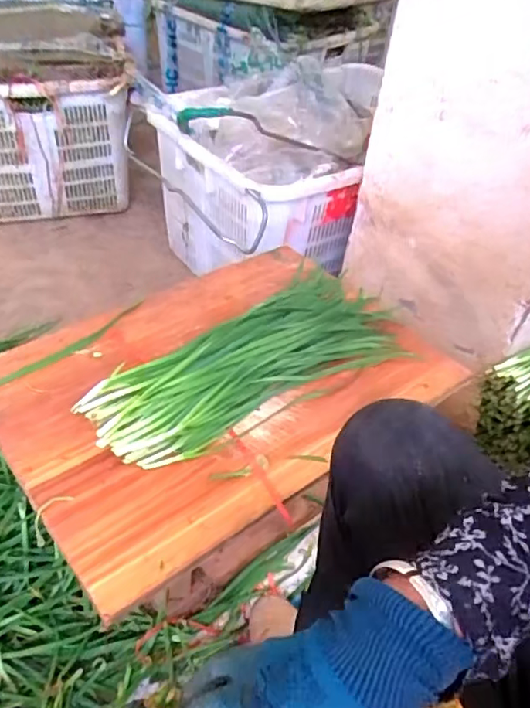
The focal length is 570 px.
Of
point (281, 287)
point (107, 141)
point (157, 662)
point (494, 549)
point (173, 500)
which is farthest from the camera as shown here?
point (107, 141)

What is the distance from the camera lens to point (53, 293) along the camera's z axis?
4.291ft

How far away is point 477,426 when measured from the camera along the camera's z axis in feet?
3.31

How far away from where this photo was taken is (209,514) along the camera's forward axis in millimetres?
588

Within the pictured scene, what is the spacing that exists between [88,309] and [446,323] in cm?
76.7

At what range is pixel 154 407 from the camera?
2.089 feet

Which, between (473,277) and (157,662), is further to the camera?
(473,277)

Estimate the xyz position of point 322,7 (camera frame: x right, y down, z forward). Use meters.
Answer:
(0.139, -0.844, 1.429)

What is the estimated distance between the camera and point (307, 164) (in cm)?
110.8

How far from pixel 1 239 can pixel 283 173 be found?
29.85 inches

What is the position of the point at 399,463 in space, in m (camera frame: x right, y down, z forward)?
(0.111, 0.090, 0.477)

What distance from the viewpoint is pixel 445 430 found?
50.1 cm

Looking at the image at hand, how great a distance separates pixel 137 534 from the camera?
567 millimetres

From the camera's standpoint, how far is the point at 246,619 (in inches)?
31.72

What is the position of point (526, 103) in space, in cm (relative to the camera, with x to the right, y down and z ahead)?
(33.8, -32.4, 76.7)

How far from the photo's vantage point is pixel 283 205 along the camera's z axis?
39.36 inches

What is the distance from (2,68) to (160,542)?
113.6 cm

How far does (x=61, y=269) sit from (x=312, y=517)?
2.817 ft

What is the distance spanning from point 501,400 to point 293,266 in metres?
0.39

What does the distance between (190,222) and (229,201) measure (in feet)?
0.56

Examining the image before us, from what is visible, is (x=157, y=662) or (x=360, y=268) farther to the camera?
(x=360, y=268)

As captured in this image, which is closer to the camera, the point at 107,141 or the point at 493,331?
the point at 493,331

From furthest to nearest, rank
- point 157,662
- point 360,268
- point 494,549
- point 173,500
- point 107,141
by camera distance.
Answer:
point 107,141
point 360,268
point 157,662
point 173,500
point 494,549
